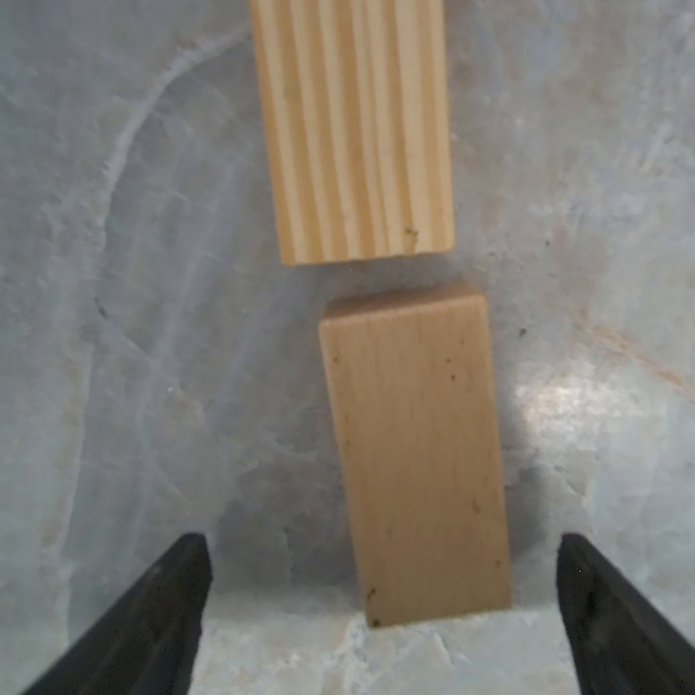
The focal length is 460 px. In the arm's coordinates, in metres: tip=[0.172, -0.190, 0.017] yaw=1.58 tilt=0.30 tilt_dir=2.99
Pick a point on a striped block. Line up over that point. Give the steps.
Striped block: pixel (351, 65)
Spot straight below the gripper: (385, 550)
Error right in the picture ≈ -0.004 m
Error up in the picture ≈ 0.085 m
Picture right, in the arm's axes = (cos(yaw), sin(yaw)) = (cos(1.58), sin(1.58)) = (-0.009, 1.000)
Picture up, in the arm's axes = (-sin(yaw), cos(yaw)) = (-1.000, -0.009)
Move = error right * picture right + error up * picture up = -0.004 * (-0.009, 1.000) + 0.085 * (-1.000, -0.009) = (-0.085, -0.005) m
Goal = tip + move = (0.172, -0.190) + (-0.085, -0.005) = (0.087, -0.195) m
Length of the move = sqrt((-0.085)^2 + (-0.005)^2) = 0.085 m
Lined up before moving (within 0.02 m)? 0.085 >= 0.02, so no
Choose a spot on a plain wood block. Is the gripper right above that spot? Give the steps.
Plain wood block: pixel (416, 449)
Spot straight below the gripper: (385, 550)
Error right in the picture ≈ 0.005 m
Error up in the picture ≈ 0.027 m
Picture right, in the arm's axes = (cos(yaw), sin(yaw)) = (cos(1.58), sin(1.58)) = (-0.009, 1.000)
Picture up, in the arm's axes = (-sin(yaw), cos(yaw)) = (-1.000, -0.009)
Move = error right * picture right + error up * picture up = 0.005 * (-0.009, 1.000) + 0.027 * (-1.000, -0.009) = (-0.027, 0.005) m
Goal = tip + move = (0.172, -0.190) + (-0.027, 0.005) = (0.145, -0.185) m
Length of the move = sqrt((-0.027)^2 + 0.005^2) = 0.027 m
Lined up (within 0.02 m)? 0.027 >= 0.02, so no
